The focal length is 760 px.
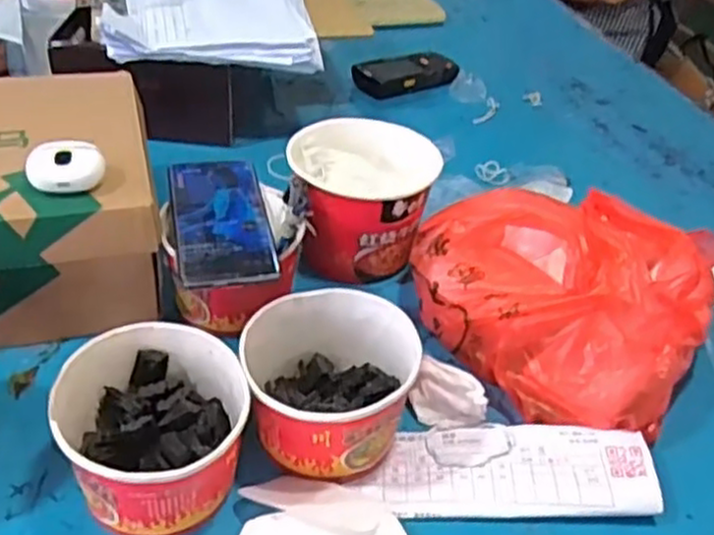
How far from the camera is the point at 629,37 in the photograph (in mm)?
1517

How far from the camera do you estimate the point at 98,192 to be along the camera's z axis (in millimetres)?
551

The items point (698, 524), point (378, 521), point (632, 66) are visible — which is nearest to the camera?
point (378, 521)

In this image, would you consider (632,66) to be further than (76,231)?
Yes

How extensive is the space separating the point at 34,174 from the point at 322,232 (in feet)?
0.77

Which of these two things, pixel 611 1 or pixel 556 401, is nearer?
pixel 556 401

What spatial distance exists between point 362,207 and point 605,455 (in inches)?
10.47

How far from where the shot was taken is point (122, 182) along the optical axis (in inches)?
22.16

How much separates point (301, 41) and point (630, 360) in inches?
18.67

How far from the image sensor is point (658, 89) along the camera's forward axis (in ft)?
3.62

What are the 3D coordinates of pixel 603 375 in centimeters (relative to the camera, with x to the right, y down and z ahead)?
(17.5, 7.7, 53.8)

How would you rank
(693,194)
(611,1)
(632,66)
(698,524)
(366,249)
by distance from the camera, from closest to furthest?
(698,524) → (366,249) → (693,194) → (632,66) → (611,1)

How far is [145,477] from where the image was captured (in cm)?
41.6

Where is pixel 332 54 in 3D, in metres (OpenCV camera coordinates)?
(-0.034, -0.303, 1.075)

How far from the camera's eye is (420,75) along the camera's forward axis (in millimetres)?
1005

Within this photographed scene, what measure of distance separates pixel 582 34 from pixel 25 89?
36.08 inches

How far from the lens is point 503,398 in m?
0.58

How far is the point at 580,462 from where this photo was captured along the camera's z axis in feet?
1.70

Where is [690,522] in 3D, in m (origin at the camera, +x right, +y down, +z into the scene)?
(0.226, 0.172, 0.511)

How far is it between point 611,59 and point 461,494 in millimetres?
890

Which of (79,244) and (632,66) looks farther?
(632,66)

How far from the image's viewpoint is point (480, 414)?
0.55 metres

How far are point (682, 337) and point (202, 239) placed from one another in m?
0.36
